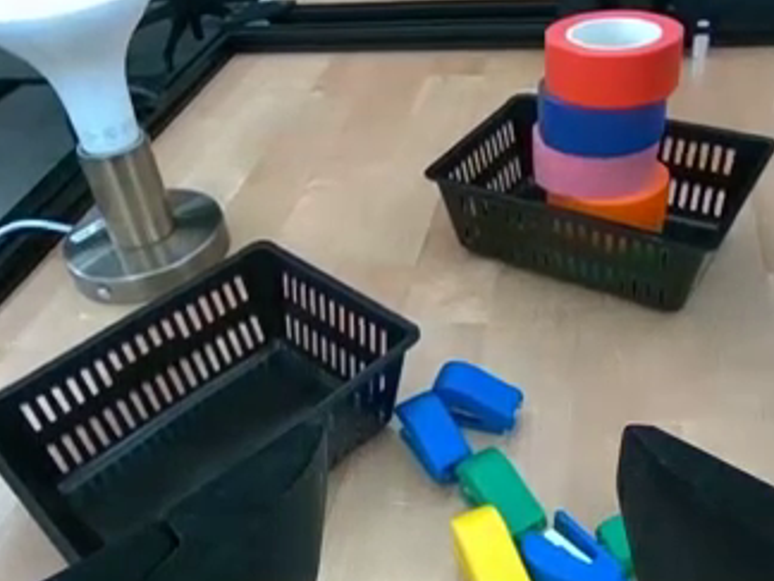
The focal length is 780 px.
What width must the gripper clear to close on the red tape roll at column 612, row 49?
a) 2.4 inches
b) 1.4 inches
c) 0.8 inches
a
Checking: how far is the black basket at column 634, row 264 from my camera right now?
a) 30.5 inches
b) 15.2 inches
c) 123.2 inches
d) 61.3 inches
b
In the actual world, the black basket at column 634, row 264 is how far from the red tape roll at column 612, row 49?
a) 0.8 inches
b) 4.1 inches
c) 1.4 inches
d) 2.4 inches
b
